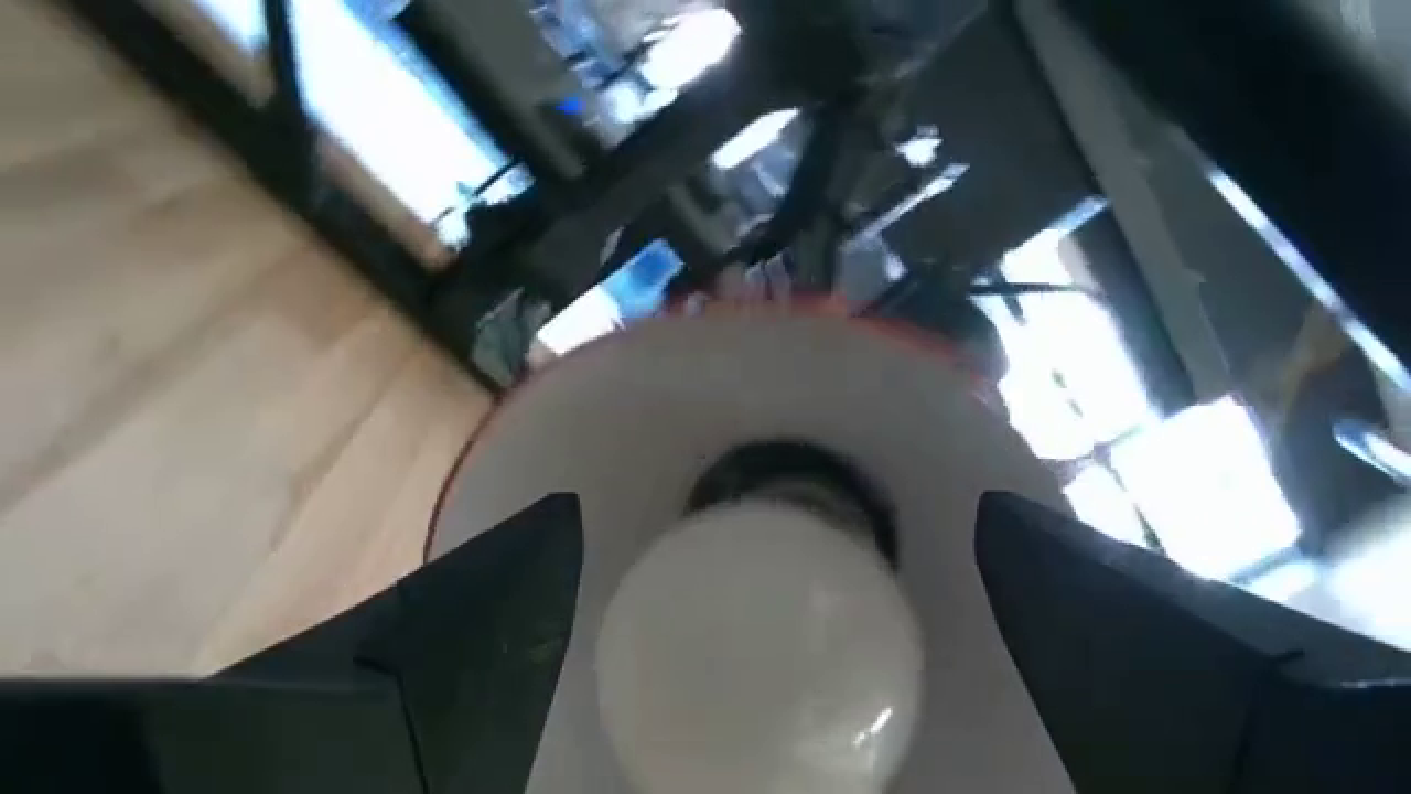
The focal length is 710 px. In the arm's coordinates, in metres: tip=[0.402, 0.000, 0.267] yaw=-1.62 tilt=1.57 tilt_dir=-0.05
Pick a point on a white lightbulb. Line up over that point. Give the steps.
White lightbulb: at (757, 636)
Going straight down, the gripper lands: below the picture
Gap right in the picture ≈ 0.018 m
Gap up in the picture ≈ 0.003 m
Picture right, in the arm's axes = (cos(yaw), sin(yaw)) = (cos(-1.62), sin(-1.62)) = (-0.049, -0.999)
Picture up, in the arm's axes = (-sin(yaw), cos(yaw)) = (0.999, -0.049)
Move = gap right × picture right + gap up × picture up = 0.018 × (-0.049, -0.999) + 0.003 × (0.999, -0.049) = (0.002, -0.018) m
New position = tip + move = (0.402, 0.000) + (0.002, -0.018) = (0.404, -0.018) m
Distance to move = √(0.002² + (-0.018)²) = 0.018 m
Lined up before moving (within 0.02 m)? 0.018 < 0.02, so yes
